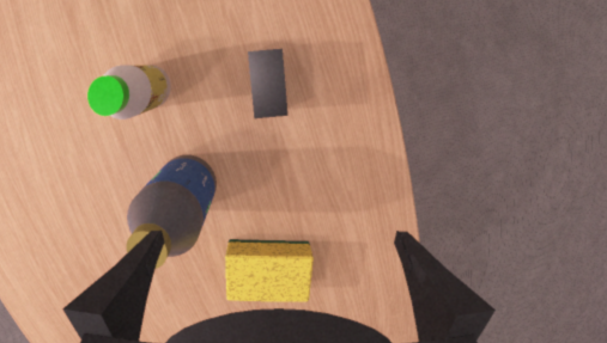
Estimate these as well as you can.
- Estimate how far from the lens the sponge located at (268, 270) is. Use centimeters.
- 35.7 centimeters
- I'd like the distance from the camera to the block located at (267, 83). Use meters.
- 0.296 meters
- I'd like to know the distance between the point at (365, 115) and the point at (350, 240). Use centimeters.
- 14.4 centimeters
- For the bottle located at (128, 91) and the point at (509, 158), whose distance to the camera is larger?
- the point at (509, 158)
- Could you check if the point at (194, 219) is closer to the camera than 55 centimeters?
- yes
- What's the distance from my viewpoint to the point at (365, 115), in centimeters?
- 36.1 centimeters
